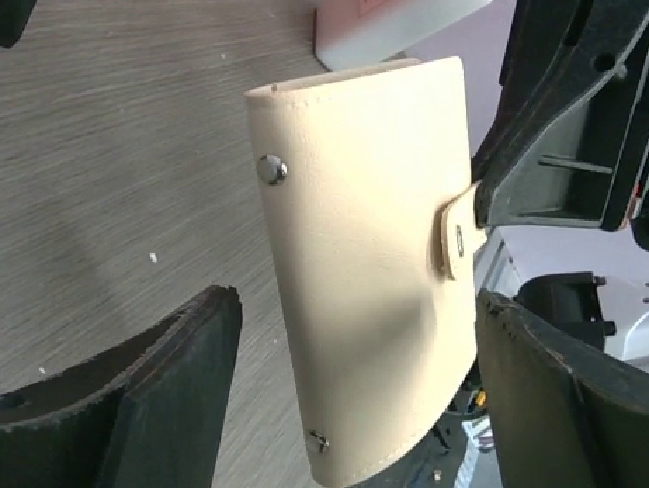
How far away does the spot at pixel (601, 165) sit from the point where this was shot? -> 8.4 in.
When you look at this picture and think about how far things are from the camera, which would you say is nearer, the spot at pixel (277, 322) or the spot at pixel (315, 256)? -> The spot at pixel (315, 256).
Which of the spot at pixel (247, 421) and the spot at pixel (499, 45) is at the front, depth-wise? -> The spot at pixel (247, 421).
